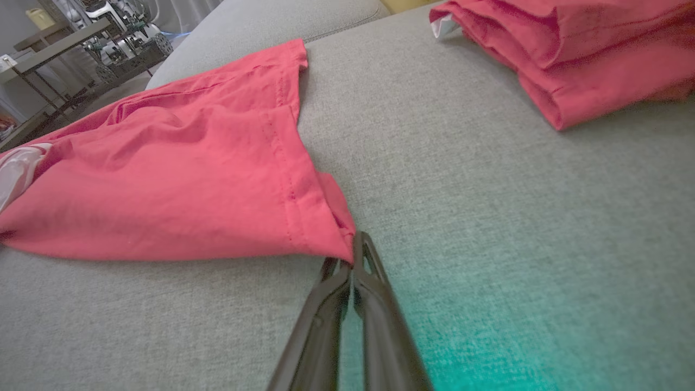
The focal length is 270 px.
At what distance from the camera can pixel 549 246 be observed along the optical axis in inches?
3.83

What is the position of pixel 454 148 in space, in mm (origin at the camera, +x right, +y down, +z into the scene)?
(53, -34, 132)

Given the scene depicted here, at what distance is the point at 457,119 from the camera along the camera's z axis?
14.3 centimetres

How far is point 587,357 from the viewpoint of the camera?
0.079 metres

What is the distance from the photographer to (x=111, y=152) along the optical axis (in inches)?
7.34

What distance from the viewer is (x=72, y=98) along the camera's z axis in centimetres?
208.6

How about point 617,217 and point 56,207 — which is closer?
point 617,217

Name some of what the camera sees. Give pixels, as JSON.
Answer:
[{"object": "background clutter", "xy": [82, 43]}]

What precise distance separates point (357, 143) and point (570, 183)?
101 mm

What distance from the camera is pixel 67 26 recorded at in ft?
6.904

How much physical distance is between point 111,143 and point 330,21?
0.441m

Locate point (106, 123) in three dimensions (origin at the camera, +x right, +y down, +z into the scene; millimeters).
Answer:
(-228, -89, 245)

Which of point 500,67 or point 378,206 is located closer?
point 378,206

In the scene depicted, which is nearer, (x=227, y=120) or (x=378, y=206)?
(x=378, y=206)

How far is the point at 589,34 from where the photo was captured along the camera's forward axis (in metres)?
0.107

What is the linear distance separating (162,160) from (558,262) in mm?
215

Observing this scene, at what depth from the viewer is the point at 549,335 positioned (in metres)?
0.084

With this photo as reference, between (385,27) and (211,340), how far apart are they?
0.297 m
